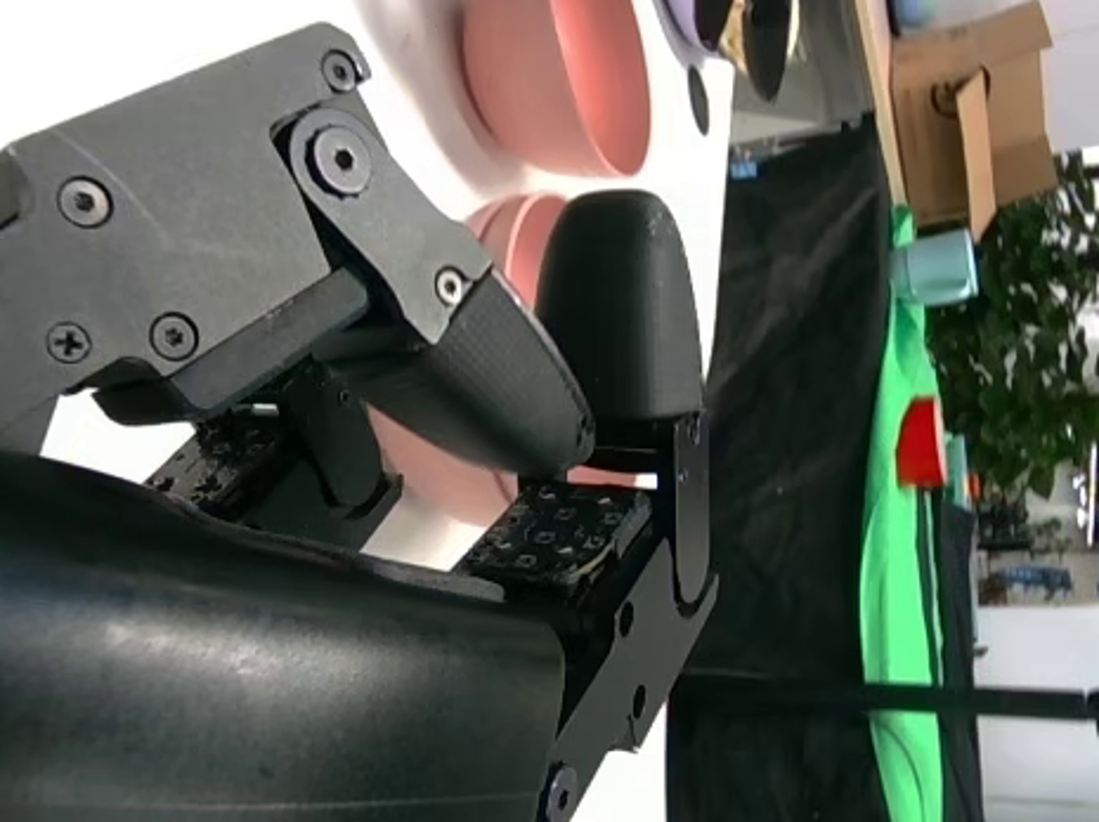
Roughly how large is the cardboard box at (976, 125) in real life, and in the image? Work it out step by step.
Actual size ≈ 38.5 cm
Edge pixels: (968, 24), (985, 229)
Apparent size = √((985 − 968)² + (229 − 24)²) = 206 px
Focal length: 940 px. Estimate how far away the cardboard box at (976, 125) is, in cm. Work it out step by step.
Distance = focal length × actual size ÷ apparent size = 940 × 38.5 ÷ 206 = 175.7 cm
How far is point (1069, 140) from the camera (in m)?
2.085
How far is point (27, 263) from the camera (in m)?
0.068
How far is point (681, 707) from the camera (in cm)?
88.9
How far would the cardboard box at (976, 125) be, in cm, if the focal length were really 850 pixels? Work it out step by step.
Distance = focal length × actual size ÷ apparent size = 850 × 38.5 ÷ 206 = 158.9 cm
